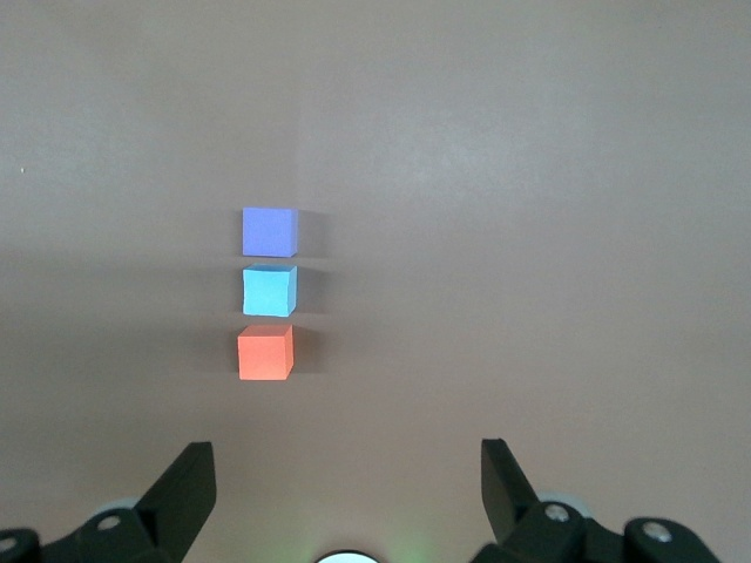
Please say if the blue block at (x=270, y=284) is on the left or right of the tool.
Left, no doubt.

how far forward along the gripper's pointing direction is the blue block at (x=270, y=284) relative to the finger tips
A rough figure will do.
I'd say 0.43 m.

